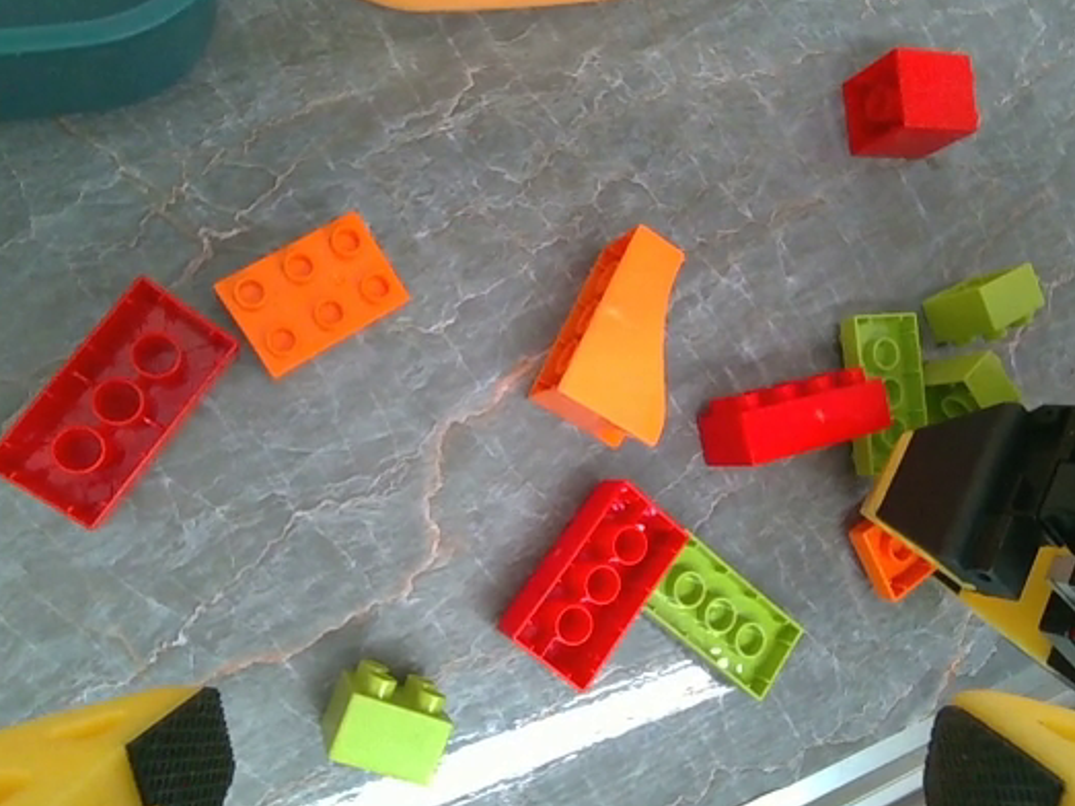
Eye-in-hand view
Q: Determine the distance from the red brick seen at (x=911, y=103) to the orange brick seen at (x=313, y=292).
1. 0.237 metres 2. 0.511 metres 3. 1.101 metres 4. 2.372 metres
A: 1
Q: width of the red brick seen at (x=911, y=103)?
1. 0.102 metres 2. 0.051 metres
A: 2
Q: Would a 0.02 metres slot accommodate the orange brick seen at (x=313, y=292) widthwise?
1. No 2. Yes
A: 1
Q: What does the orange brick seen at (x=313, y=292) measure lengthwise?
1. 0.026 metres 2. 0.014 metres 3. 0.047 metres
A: 3
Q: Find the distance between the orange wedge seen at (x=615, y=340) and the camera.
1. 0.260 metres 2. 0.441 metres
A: 1
